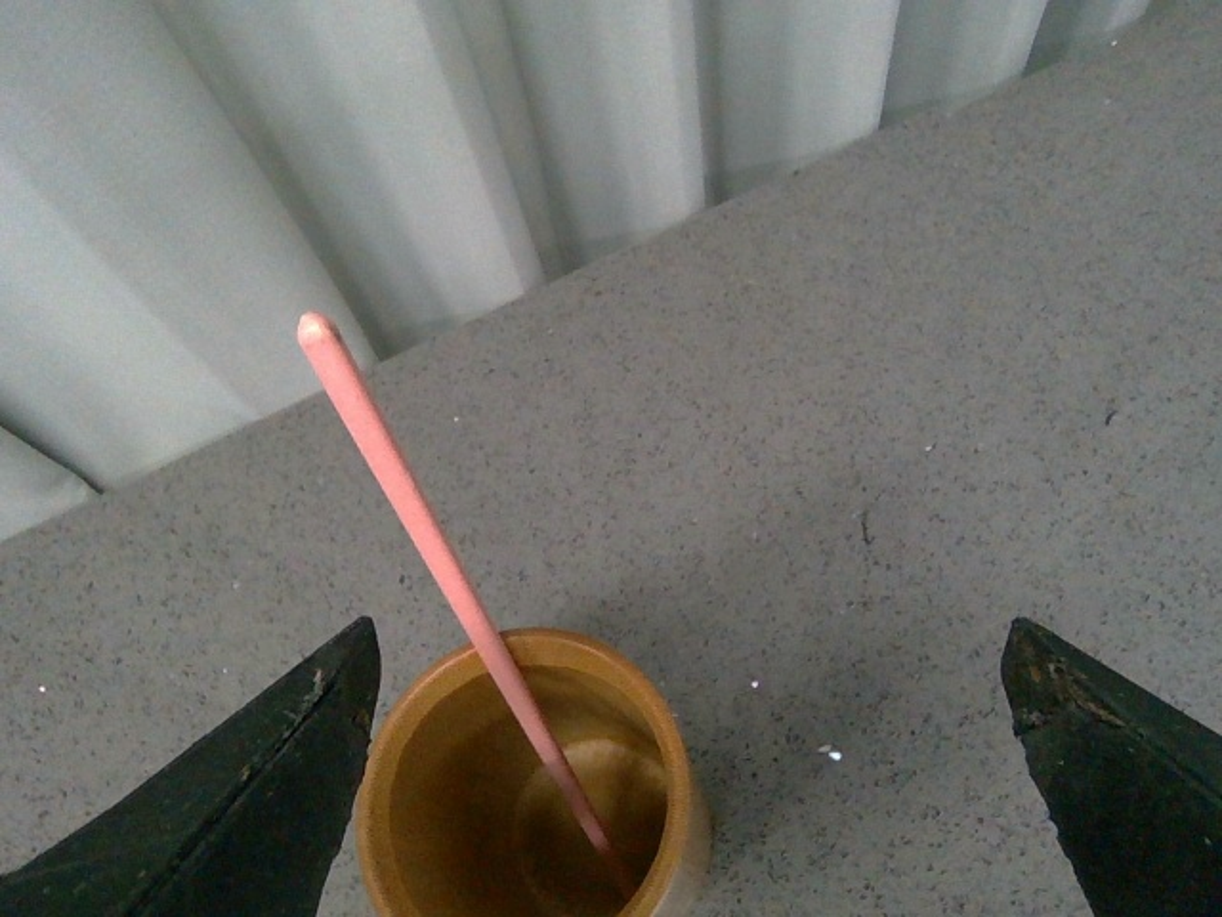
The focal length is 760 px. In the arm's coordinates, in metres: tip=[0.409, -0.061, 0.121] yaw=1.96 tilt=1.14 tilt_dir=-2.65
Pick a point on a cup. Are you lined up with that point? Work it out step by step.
Cup: pixel (443, 851)
Spot straight below the gripper: (749, 863)
Offset right in the image ≈ -0.082 m
Offset up in the image ≈ -0.007 m
Image right, in the arm's axes = (cos(yaw), sin(yaw)) = (cos(1.96), sin(1.96)) = (-0.379, 0.925)
Image up, in the arm's axes = (-sin(yaw), cos(yaw)) = (-0.925, -0.379)
Move = offset right · image right + offset up · image up = -0.082 · (-0.379, 0.925) + (-0.007) · (-0.925, -0.379) = (0.038, -0.073) m
Goal = tip + move = (0.409, -0.061) + (0.038, -0.073) = (0.447, -0.134) m
Length of the move = √(0.038² + (-0.073)²) = 0.082 m
Lined up (within 0.02 m)? 0.082 ≥ 0.02, so no
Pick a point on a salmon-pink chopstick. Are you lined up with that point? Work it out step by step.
Salmon-pink chopstick: pixel (319, 339)
Spot straight below the gripper: (749, 863)
Offset right in the image ≈ -0.069 m
Offset up in the image ≈ 0.069 m
Image right, in the arm's axes = (cos(yaw), sin(yaw)) = (cos(1.96), sin(1.96)) = (-0.379, 0.925)
Image up, in the arm's axes = (-sin(yaw), cos(yaw)) = (-0.925, -0.379)
Move = offset right · image right + offset up · image up = -0.069 · (-0.379, 0.925) + 0.069 · (-0.925, -0.379) = (-0.038, -0.090) m
Goal = tip + move = (0.409, -0.061) + (-0.038, -0.090) = (0.371, -0.151) m
Length of the move = √((-0.038)² + (-0.090)²) = 0.098 m
Lined up (within 0.02 m)? 0.098 ≥ 0.02, so no
